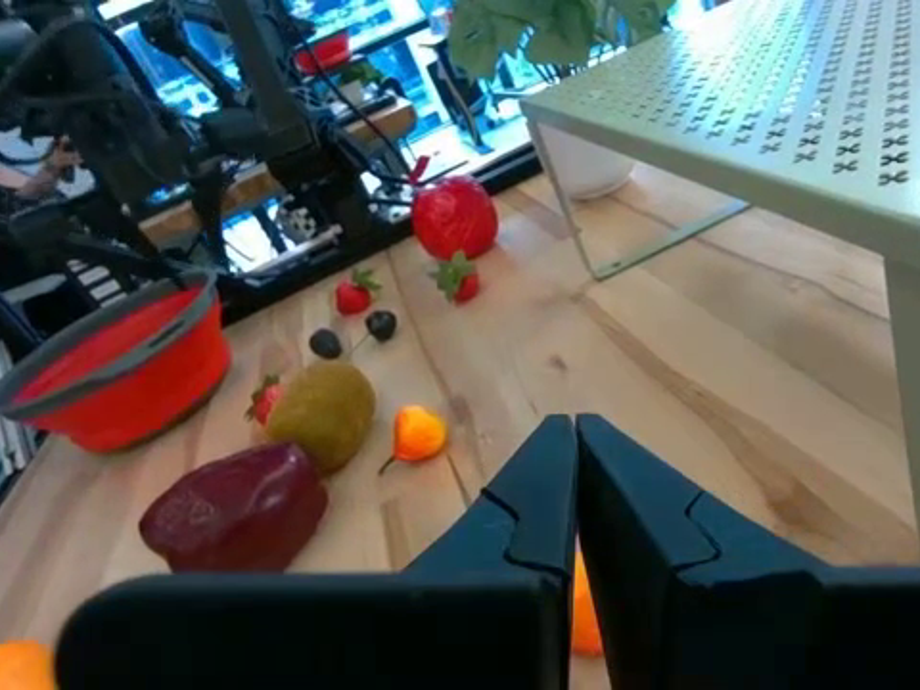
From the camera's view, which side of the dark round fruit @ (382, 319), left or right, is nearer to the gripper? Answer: Right.
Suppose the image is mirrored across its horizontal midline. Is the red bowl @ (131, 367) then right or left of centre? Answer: Left.
